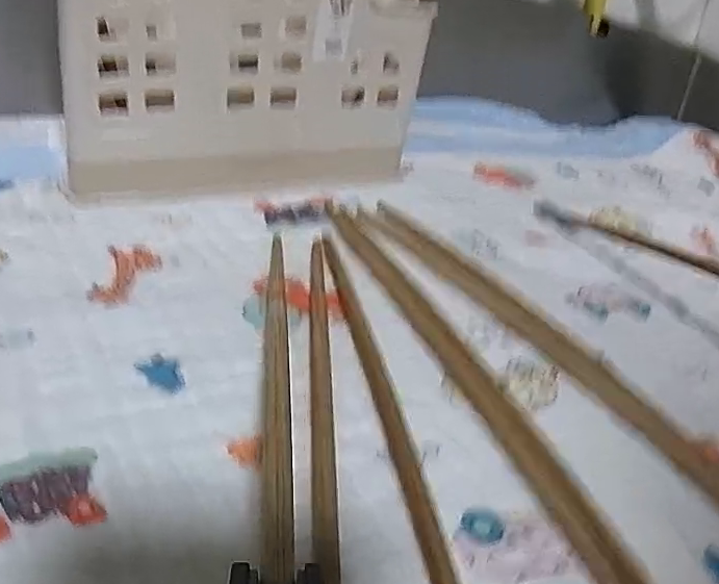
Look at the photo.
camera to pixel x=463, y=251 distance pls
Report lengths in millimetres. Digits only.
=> 321
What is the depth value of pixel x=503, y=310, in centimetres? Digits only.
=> 27.6
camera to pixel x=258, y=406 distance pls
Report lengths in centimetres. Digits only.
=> 20.8
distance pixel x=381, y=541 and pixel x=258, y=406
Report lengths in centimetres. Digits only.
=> 6.3
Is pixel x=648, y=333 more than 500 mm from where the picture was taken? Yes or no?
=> No
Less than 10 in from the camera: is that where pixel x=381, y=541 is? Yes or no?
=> Yes
